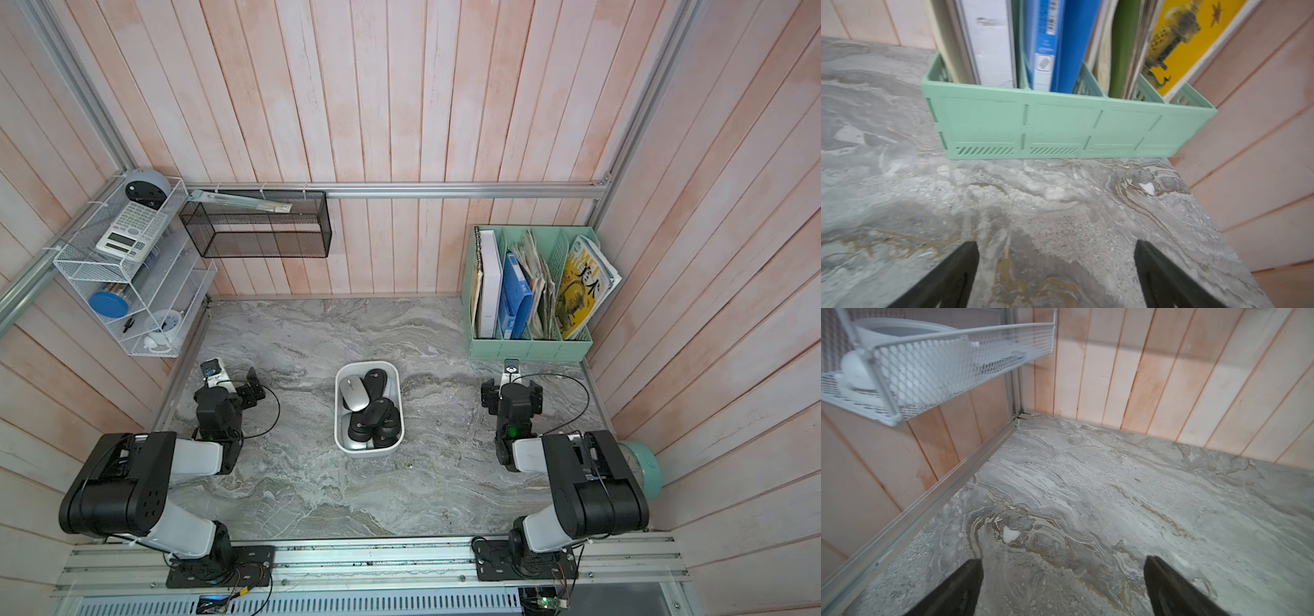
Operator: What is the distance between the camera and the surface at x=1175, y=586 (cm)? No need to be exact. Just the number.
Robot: 7
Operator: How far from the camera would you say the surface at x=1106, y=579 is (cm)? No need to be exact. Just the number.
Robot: 18
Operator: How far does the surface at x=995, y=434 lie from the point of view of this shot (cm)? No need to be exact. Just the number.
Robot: 41
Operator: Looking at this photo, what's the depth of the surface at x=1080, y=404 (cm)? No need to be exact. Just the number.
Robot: 44
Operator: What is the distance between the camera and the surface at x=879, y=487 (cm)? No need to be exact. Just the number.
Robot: 23
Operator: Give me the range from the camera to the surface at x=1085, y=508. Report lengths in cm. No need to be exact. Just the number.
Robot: 24
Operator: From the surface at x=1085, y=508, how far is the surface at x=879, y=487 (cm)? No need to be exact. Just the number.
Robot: 28
